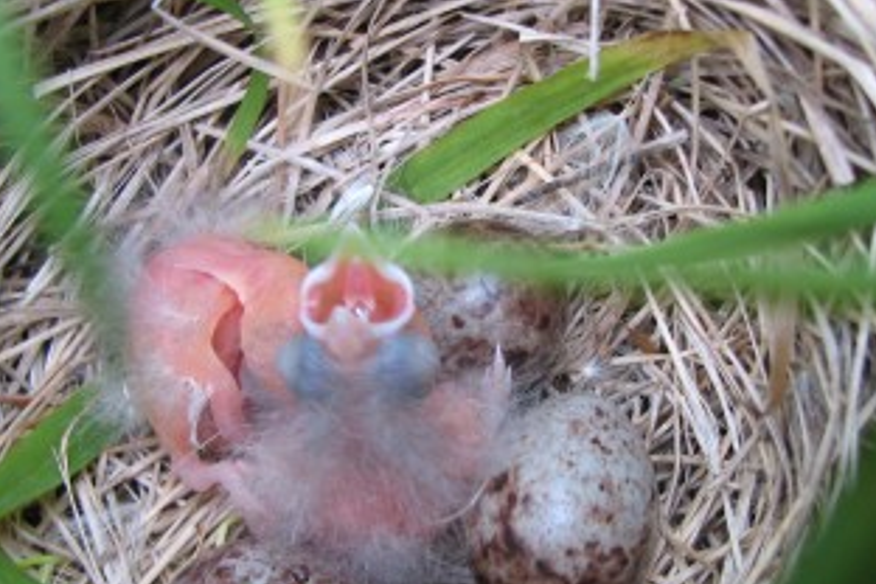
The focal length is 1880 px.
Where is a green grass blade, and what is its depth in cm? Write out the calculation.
Pixel: (543, 110)
Endpoints: (391, 186), (739, 35)
Apparent size = √((739 - 391)² + (186 - 35)²) = 379 px
Physical size ≈ 3.0 cm
Distance from the camera = focal length × physical size / apparent size = 1880 × 3.0 / 379 = 14.9 cm
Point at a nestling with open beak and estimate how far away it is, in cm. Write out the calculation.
Pixel: (313, 400)
Endpoints: (141, 276), (464, 506)
Apparent size = √((464 - 141)² + (506 - 276)²) = 397 px
Physical size ≈ 3.0 cm
Distance from the camera = focal length × physical size / apparent size = 1880 × 3.0 / 397 = 14.2 cm
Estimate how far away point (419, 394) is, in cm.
14.2
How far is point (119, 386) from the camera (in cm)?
15.1
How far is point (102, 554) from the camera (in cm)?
14.9
